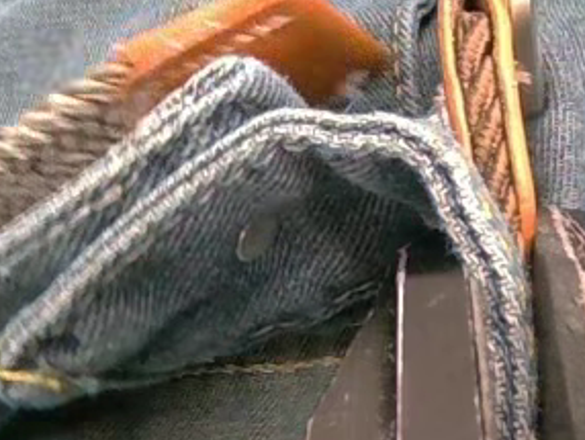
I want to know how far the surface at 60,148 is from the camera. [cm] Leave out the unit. 11.4
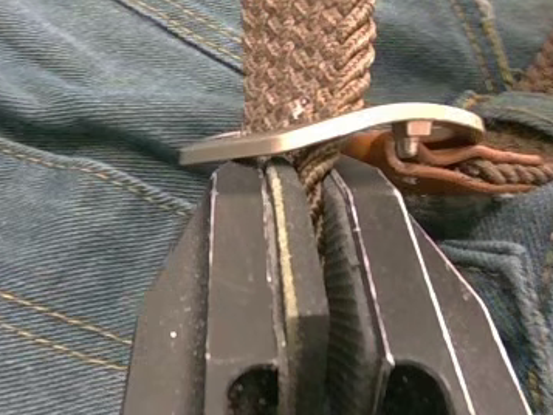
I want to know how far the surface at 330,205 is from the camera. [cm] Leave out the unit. 8.0
